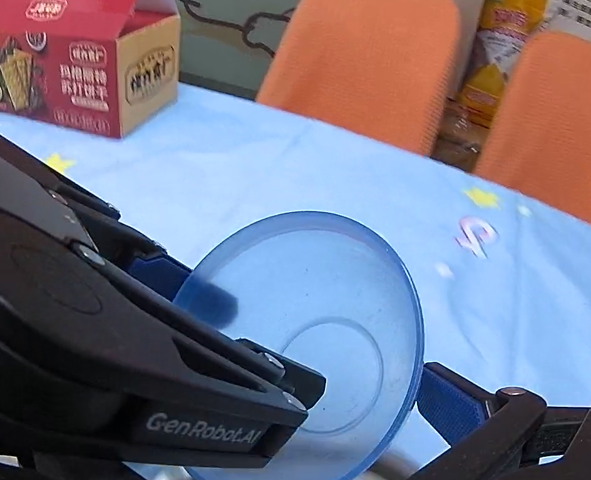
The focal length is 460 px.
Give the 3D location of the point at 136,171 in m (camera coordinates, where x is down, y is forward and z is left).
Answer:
(-0.062, 0.405, 0.143)

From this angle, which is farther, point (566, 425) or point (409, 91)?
point (409, 91)

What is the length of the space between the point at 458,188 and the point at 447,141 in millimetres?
681

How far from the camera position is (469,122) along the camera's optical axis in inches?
43.85

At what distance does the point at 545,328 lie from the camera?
0.322 metres

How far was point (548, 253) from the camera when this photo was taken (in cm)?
39.8

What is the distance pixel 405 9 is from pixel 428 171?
0.497 m

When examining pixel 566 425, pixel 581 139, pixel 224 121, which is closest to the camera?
pixel 566 425

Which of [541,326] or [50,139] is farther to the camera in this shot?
[50,139]

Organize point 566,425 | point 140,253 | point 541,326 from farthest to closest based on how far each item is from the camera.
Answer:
point 541,326 → point 140,253 → point 566,425

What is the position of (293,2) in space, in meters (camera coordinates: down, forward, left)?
(-0.764, 1.372, 0.002)

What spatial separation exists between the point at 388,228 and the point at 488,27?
3.121 ft

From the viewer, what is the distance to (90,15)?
388 millimetres

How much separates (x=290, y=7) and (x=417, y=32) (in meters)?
0.733

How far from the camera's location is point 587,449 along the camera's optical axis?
6.2 cm

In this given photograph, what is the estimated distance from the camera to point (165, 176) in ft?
1.328

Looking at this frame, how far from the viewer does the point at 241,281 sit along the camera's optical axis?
15.7 centimetres

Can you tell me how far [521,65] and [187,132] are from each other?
66.5 cm

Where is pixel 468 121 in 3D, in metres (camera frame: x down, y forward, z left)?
(-0.304, 1.112, -0.442)

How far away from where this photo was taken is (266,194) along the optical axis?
0.404m

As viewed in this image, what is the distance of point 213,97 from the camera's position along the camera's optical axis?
54.8 centimetres

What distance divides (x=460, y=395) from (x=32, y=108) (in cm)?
51.9

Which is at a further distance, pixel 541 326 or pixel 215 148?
pixel 215 148
